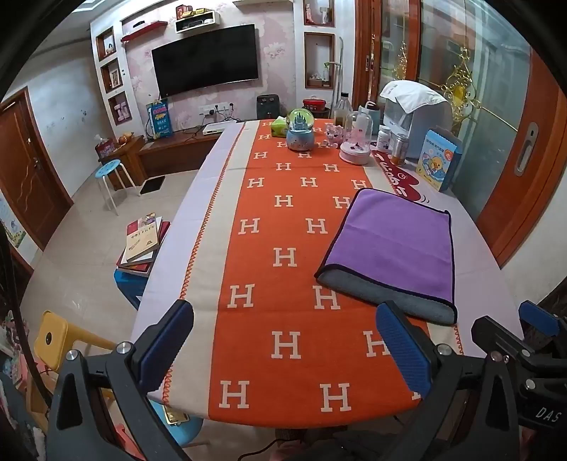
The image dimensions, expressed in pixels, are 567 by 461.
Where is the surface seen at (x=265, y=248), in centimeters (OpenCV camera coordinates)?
(-3.5, 1.7, 45.3)

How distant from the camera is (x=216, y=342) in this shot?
0.322 metres

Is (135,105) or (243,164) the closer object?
(243,164)

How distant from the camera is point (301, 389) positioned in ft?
0.887

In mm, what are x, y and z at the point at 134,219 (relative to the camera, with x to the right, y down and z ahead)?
(-1389, -195, 1704)

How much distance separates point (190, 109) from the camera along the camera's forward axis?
6.549 feet

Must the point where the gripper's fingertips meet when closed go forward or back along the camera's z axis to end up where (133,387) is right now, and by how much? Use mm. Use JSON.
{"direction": "back", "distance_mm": 85}

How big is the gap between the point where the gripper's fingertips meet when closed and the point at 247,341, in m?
0.240

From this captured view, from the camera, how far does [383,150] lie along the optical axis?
0.743 meters

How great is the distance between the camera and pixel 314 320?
0.346 m

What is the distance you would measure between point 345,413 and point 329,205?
17.95 inches

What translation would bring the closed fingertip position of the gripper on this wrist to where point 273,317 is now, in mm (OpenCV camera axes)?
(-14, 95, 222)

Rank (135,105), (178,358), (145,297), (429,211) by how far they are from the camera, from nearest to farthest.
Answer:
(178,358), (145,297), (429,211), (135,105)

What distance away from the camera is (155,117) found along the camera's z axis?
6.251 ft

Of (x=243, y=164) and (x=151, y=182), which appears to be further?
(x=151, y=182)

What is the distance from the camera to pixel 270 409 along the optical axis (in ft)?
0.818

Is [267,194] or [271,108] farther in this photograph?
[271,108]

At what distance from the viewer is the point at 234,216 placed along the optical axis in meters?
0.522

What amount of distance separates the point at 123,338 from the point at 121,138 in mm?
2162

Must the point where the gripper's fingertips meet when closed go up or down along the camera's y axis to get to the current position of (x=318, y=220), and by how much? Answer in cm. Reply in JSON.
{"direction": "up", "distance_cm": 8.1}

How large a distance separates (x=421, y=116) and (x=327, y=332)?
0.762m

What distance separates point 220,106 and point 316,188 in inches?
81.90

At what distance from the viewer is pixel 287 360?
30.2 centimetres

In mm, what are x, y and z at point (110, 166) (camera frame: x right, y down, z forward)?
(-1694, -730, 1566)

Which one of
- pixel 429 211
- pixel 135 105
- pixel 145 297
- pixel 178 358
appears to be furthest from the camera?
pixel 135 105

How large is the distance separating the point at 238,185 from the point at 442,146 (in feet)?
2.155

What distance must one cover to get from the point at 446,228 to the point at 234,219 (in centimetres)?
56.3
